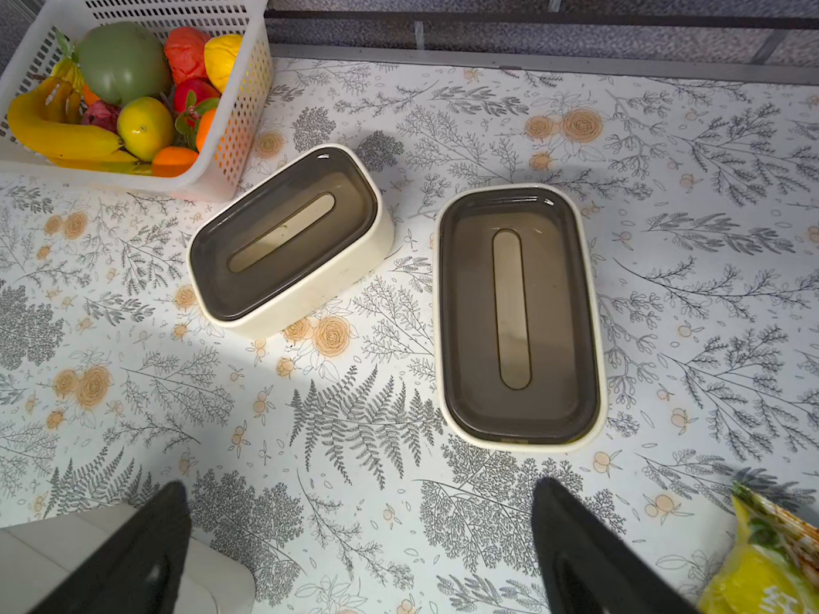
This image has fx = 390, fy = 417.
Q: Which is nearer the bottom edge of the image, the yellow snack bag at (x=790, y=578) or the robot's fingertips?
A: The yellow snack bag at (x=790, y=578).
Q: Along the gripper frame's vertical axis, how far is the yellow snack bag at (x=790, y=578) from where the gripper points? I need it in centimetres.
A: 17.6 cm down.
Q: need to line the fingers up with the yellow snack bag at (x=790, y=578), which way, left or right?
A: Right.
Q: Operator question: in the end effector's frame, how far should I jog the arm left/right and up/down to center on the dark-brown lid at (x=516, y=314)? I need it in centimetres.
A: 12.1 cm to the right; 7.1 cm down.
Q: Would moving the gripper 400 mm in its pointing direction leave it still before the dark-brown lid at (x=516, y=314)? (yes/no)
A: No.
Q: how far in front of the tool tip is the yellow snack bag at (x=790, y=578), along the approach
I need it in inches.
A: Roughly 3.1 in.
